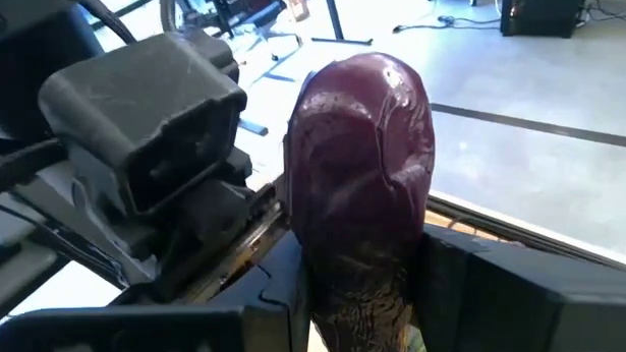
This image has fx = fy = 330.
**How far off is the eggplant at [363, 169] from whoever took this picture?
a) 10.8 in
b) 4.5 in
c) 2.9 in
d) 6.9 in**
c)

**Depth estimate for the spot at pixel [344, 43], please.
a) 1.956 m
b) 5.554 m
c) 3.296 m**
c)

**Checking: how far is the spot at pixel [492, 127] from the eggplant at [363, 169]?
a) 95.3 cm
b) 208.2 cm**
b)

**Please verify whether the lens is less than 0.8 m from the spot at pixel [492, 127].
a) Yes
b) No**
b)

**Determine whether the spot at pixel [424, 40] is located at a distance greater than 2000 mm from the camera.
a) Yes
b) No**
a)

